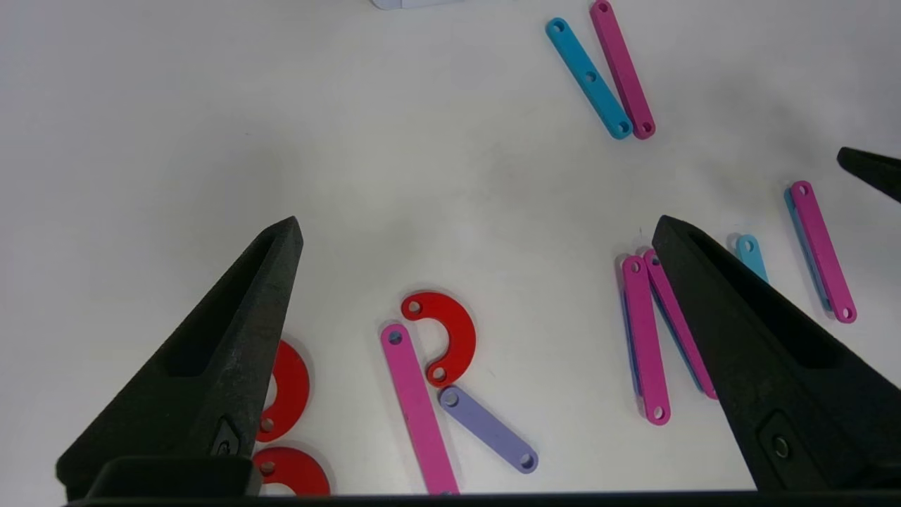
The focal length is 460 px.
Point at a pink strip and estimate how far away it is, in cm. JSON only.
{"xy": [824, 255], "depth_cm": 39.5}
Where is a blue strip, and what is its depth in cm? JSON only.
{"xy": [561, 36], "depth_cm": 38.6}
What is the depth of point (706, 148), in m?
0.405
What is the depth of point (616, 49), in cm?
39.5
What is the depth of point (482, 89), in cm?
37.4
